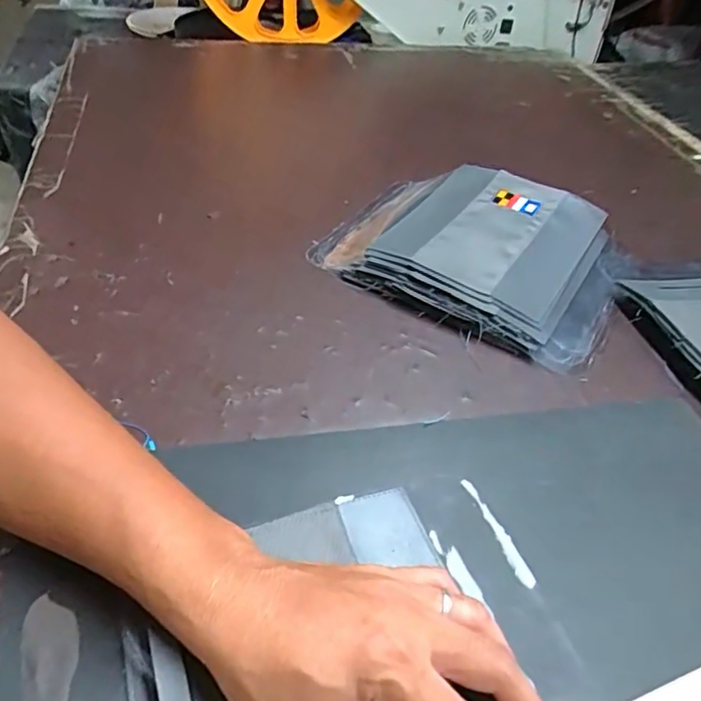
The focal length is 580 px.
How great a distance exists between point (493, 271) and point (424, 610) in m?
0.345

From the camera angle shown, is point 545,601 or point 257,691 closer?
point 257,691

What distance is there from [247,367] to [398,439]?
5.17 inches

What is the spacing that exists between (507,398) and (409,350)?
3.50 inches

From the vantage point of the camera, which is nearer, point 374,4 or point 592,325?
point 592,325

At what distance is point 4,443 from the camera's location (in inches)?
11.08

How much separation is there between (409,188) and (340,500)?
44.2cm

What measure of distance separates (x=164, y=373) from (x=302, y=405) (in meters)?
0.108

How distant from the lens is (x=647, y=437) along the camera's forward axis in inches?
17.09

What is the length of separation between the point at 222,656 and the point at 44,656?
0.103 meters

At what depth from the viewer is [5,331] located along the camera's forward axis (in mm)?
322

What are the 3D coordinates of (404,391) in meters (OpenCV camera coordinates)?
(0.041, 0.031, 0.446)

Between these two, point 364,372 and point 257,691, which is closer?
point 257,691

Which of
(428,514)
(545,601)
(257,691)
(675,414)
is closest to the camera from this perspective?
(257,691)

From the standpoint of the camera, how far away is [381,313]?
0.522m

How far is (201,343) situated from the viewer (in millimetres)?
467

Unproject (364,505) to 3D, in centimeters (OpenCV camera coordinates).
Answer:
(0.9, 9.6, 36.0)

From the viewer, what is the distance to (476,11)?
123.2 centimetres

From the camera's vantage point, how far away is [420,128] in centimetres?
110.9

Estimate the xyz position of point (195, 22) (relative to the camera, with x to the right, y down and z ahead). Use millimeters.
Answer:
(-327, -691, 1225)

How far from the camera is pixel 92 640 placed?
293mm

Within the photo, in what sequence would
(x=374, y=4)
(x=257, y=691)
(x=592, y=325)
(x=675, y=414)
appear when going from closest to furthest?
1. (x=257, y=691)
2. (x=675, y=414)
3. (x=592, y=325)
4. (x=374, y=4)

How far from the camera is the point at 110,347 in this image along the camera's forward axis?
0.451m
